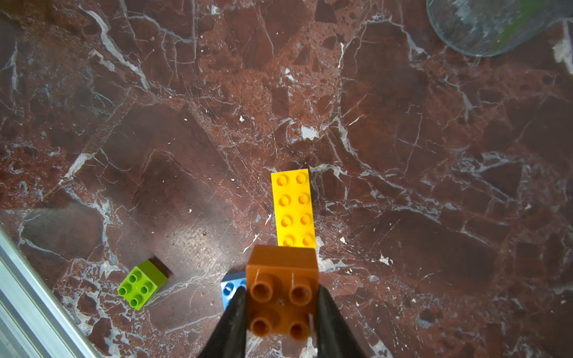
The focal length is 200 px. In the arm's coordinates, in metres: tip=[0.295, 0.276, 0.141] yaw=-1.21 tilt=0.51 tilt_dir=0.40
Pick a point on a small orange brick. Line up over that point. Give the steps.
Small orange brick: at (281, 288)
Going straight down, the gripper lands at: (281, 295)
Gap right in the image ≈ 0.001 m
Gap up in the image ≈ 0.007 m
Image right, in the arm's axes = (cos(yaw), sin(yaw)) = (cos(-1.21), sin(-1.21)) = (0.353, -0.936)
Image up, in the arm's axes = (-sin(yaw), cos(yaw)) = (0.936, 0.353)
Move = gap right * image right + gap up * image up = 0.001 * (0.353, -0.936) + 0.007 * (0.936, 0.353) = (0.007, 0.002) m
New position = tip + move = (0.295, 0.276) + (0.007, 0.002) = (0.302, 0.278) m
Length of the move = sqrt(0.007^2 + 0.002^2) = 0.007 m
Lined up before moving (within 0.02 m)? 0.007 < 0.02, so yes
